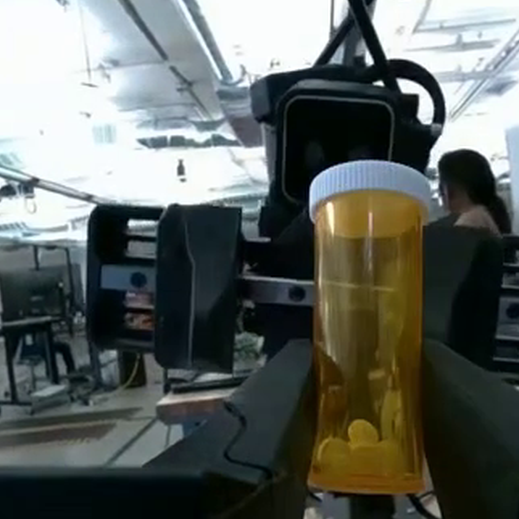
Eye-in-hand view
A grasp on the white-capped amber-yellow plastic medicine bottle at column 368, row 329 requires a jaw opening of about 2.0 centimeters.
In real life, the white-capped amber-yellow plastic medicine bottle at column 368, row 329 is about 6.1 centimeters long.
